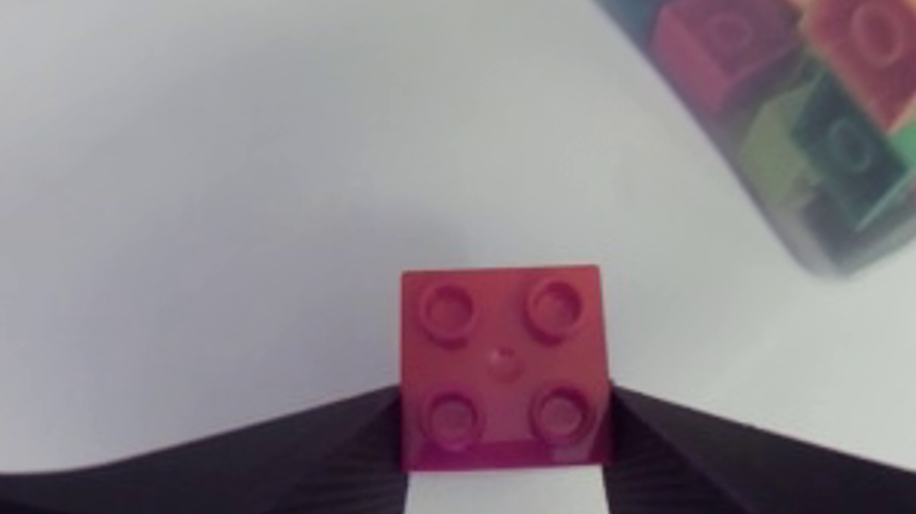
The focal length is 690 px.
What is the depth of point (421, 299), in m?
0.100
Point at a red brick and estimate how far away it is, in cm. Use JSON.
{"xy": [509, 369], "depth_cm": 9.9}
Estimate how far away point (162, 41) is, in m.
0.207
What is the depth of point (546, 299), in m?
0.102
